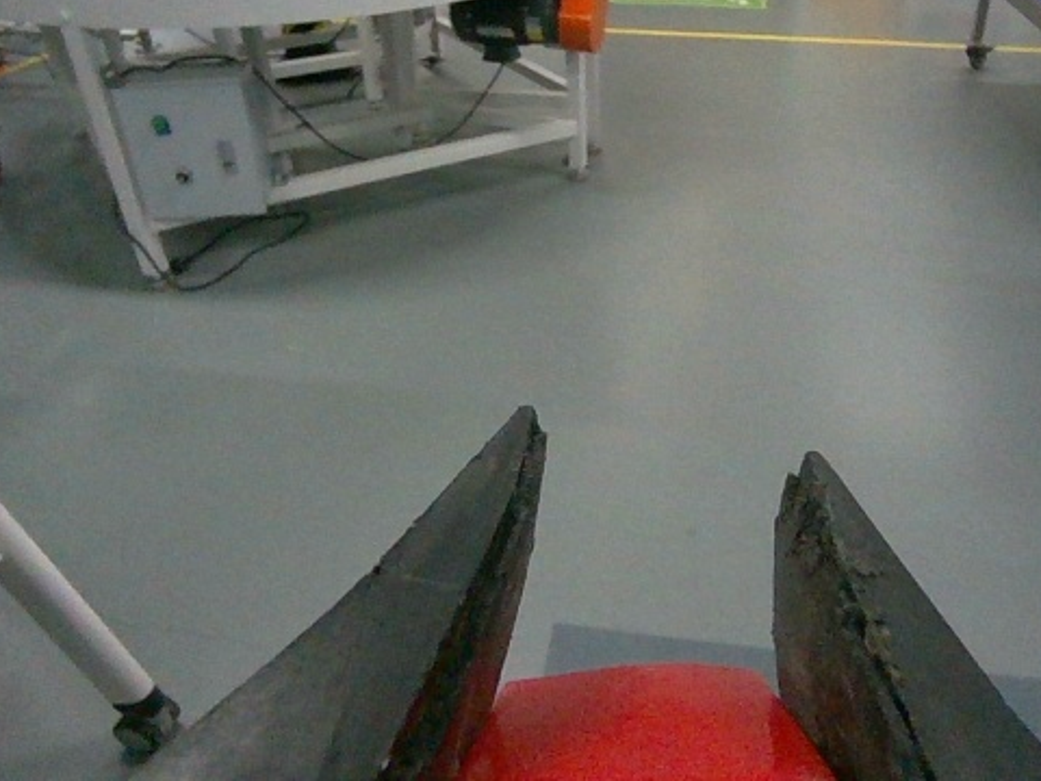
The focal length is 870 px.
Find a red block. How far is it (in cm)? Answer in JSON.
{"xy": [636, 727], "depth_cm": 7.3}
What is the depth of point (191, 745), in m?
0.060
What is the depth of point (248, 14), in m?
1.642
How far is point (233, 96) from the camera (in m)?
1.784
